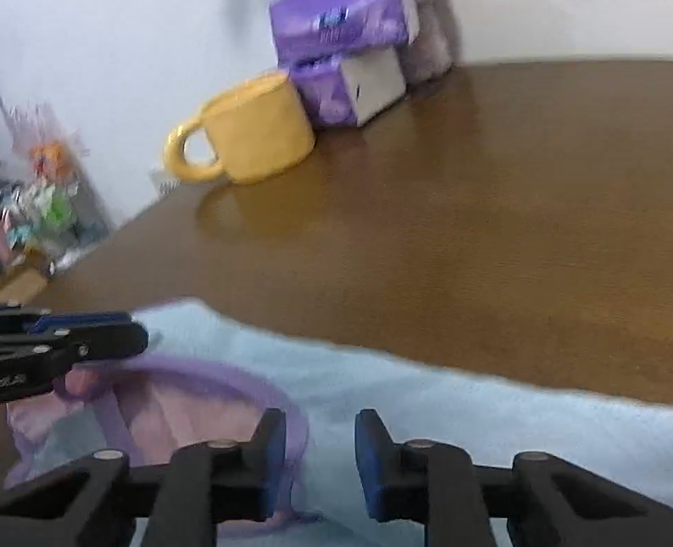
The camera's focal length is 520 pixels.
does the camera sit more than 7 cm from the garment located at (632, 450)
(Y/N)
Y.
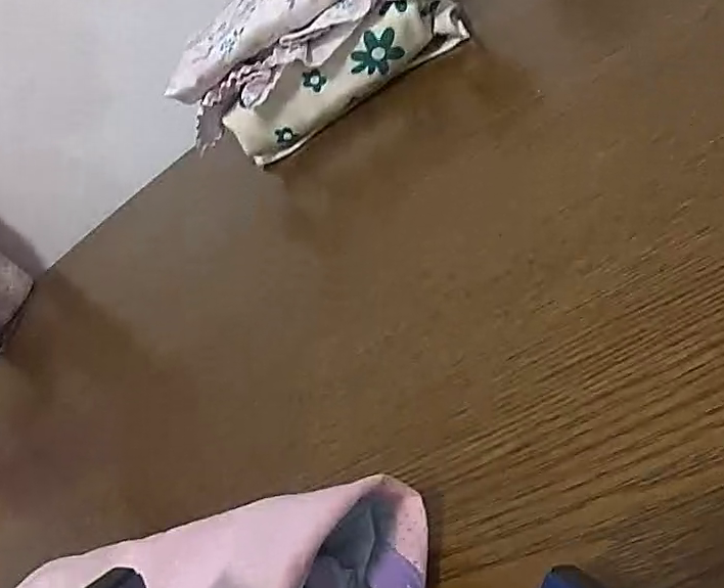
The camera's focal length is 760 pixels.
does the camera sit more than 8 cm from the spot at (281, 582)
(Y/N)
Y.
